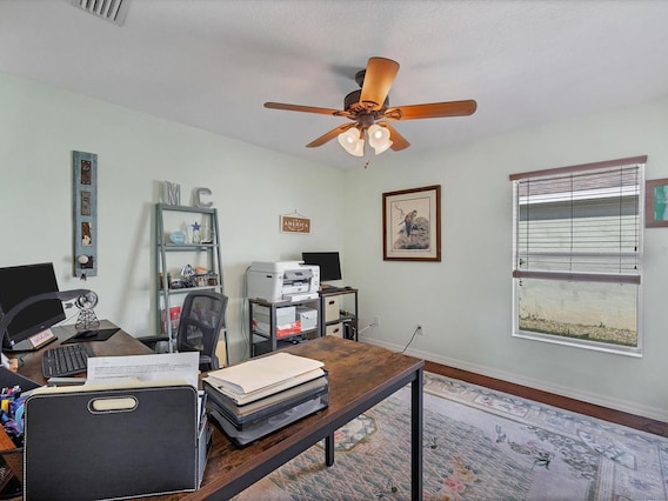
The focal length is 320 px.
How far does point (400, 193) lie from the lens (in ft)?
12.6

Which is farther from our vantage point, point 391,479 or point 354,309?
point 354,309

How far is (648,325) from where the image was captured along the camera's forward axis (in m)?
2.48

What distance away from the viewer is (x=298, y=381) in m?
0.96

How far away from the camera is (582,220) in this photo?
9.07 ft

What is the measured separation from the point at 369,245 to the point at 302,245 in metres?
0.89

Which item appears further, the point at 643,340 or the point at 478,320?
the point at 478,320

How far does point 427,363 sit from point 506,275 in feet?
4.05

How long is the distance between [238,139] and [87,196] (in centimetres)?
142

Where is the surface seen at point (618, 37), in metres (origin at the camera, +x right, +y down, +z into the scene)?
(1.45, -1.09, 1.70)

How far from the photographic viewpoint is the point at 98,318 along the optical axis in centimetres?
239

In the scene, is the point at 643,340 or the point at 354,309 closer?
the point at 643,340

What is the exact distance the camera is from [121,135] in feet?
8.17

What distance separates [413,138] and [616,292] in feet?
7.03

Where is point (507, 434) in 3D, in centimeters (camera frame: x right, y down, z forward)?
(118, 126, 224)

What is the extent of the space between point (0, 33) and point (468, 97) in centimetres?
274

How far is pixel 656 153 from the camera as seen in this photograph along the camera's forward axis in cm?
243

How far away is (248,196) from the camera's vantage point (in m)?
3.36

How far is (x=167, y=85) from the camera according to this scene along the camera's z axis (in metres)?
2.15

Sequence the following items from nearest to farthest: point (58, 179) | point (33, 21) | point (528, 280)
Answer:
1. point (33, 21)
2. point (58, 179)
3. point (528, 280)

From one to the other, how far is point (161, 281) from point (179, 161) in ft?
3.47

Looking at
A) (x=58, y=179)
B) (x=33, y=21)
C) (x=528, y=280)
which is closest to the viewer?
(x=33, y=21)

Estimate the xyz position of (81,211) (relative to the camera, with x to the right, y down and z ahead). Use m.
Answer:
(-1.81, -0.28, 2.29)
